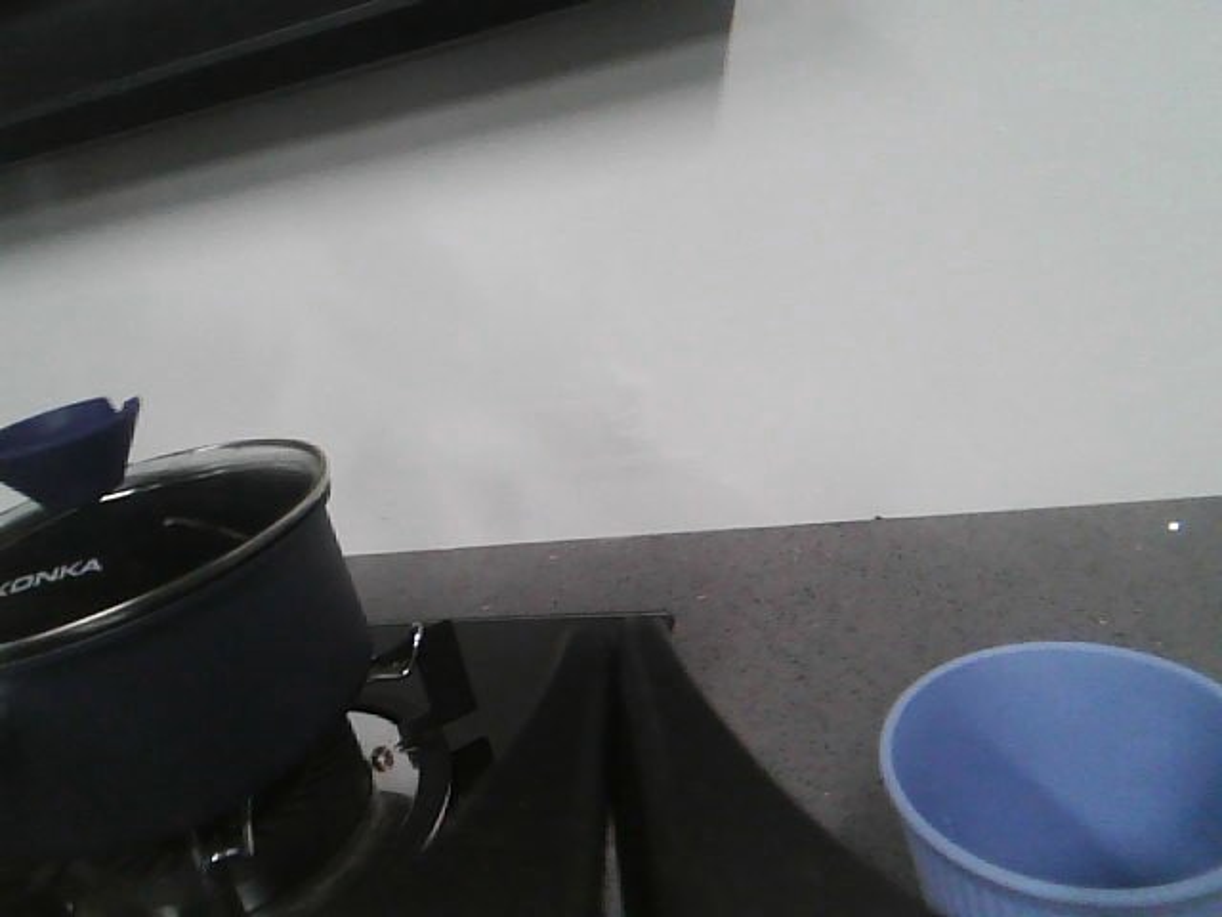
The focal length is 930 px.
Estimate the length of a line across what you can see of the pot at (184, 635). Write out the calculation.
Physical span ≈ 14.9 cm
Edges: (185, 451), (185, 830)
Span in the image = 830 - 451 = 379 px
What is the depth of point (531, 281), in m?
0.555
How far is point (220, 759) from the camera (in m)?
0.315
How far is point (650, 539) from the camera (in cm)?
59.4
